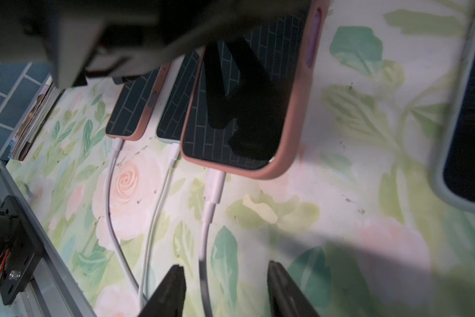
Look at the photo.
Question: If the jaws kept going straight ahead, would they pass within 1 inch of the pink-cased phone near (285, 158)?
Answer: no

